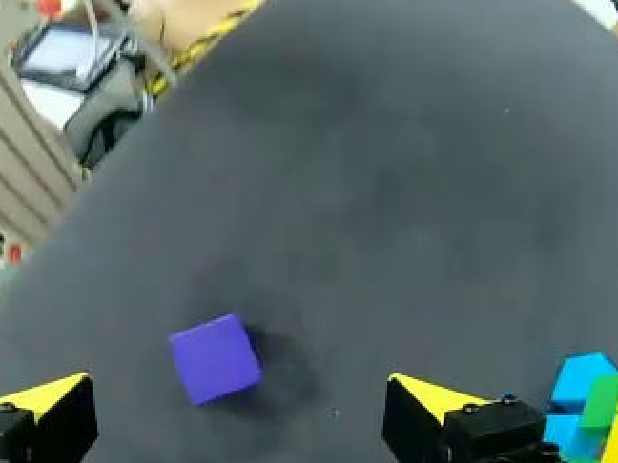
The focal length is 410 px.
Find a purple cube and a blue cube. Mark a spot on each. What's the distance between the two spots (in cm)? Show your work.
Purple cube: pixel (214, 357), depth ≈ 15.0 cm
Blue cube: pixel (582, 368), depth ≈ 17.0 cm
Offset across the image ≈ 21.1 cm
Depth offset = 17.0 - 15.0 = 2.0 cm
Distance = √(offset across the image² + depth offset²) = √(21.1² + 2.0²) = 21.2 cm
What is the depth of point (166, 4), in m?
1.42
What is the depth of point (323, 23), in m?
0.26
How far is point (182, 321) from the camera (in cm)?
18.4
